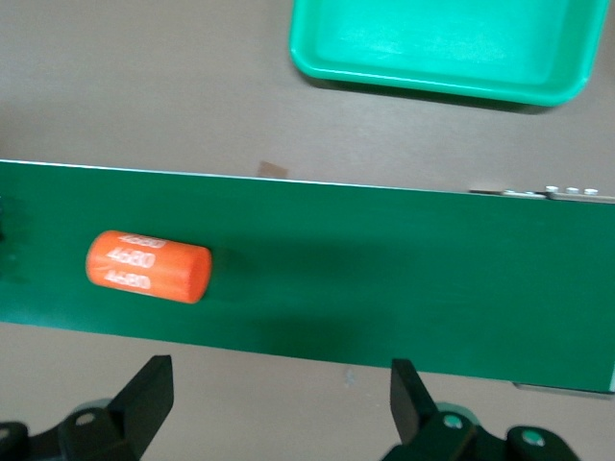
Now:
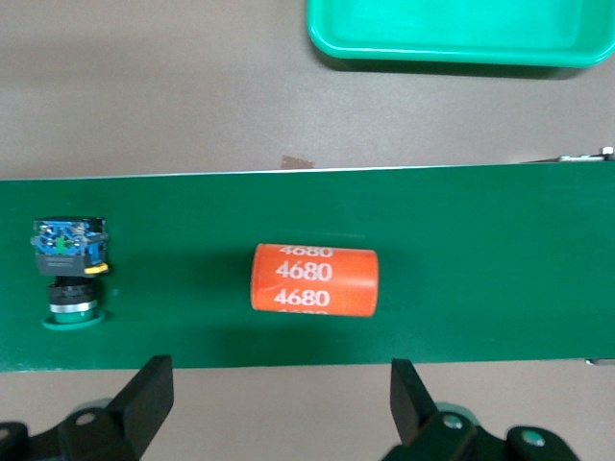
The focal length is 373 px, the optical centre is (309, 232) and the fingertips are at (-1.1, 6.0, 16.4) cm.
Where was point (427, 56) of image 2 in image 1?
[401, 83]
